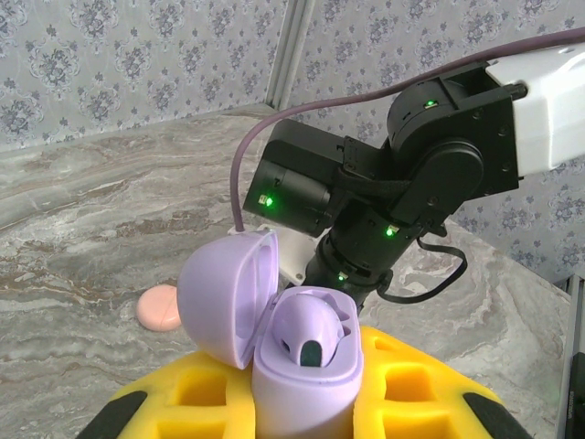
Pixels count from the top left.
(1) Which way would a fan aimed from the lilac earbud at pixel <307, 329> at the pink disc at pixel <157, 311> push the air, right or left as seen by the camera?
1: right
2: left
Solution: 2
(2) Judging sizes from this photo as if everything were the same distance away, would you overestimate or underestimate the size of the case lid at pixel <228, 279> relative to the pink disc at pixel <157, 311>?
1: underestimate
2: overestimate
Solution: 2
(3) Held up as a printed transparency and seen from its printed side, which side of the pink disc at pixel <157, 311> would the lilac earbud at pixel <307, 329> be on, right or left?
1: right
2: left
Solution: 1
